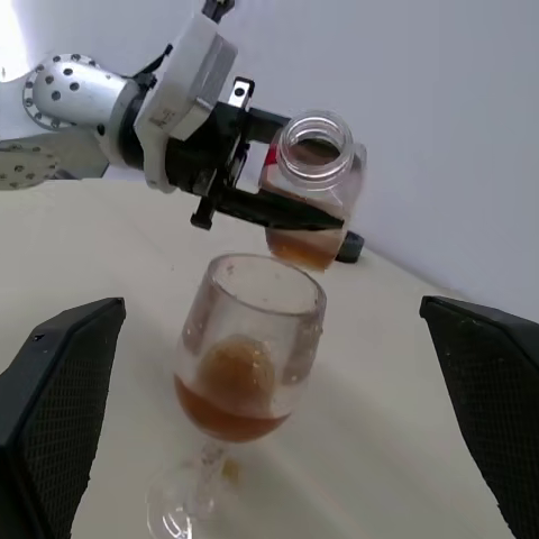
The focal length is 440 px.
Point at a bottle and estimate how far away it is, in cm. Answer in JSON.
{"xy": [316, 162], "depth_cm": 24.4}
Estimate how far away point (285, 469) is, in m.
0.326
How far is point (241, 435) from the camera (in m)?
0.213
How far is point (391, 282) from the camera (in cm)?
67.4
